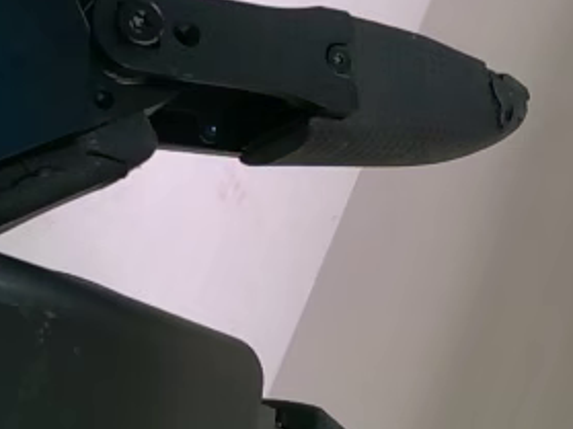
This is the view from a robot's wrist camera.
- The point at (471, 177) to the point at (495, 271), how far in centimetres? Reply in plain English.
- The segment joining the point at (471, 177) and the point at (495, 271) has a length of 10.9 cm.
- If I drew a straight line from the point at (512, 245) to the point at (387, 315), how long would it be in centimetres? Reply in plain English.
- The point at (512, 245) and the point at (387, 315) sit about 15.1 cm from each other.
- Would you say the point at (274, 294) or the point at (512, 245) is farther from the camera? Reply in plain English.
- In this photo, of the point at (274, 294) and the point at (512, 245), the more distant one is the point at (512, 245).
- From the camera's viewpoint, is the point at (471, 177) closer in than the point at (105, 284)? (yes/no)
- No
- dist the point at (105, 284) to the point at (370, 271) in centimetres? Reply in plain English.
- The vector from the point at (105, 284) to the point at (370, 271) has a length of 48.4 cm.
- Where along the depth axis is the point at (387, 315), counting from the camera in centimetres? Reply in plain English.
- The z-distance from the camera to the point at (387, 315) is 86.5 cm.
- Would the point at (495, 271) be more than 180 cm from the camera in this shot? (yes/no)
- No
